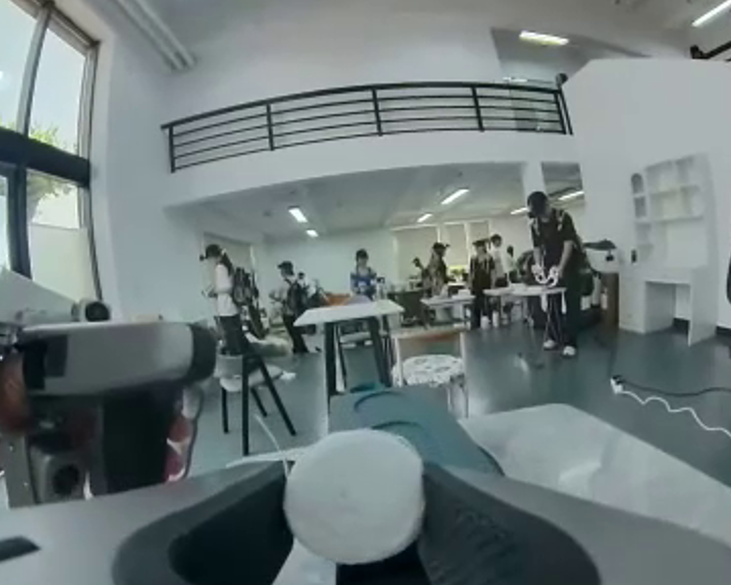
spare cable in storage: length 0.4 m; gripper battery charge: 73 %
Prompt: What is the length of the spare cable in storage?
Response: The spare cable in storage is 0.4 m long.

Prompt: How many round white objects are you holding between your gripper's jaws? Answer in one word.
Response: One

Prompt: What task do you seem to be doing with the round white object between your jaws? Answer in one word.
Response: Grasping

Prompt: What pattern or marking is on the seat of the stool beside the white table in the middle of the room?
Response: Dark marks on white

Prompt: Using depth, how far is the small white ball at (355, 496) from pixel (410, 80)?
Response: 5.0m

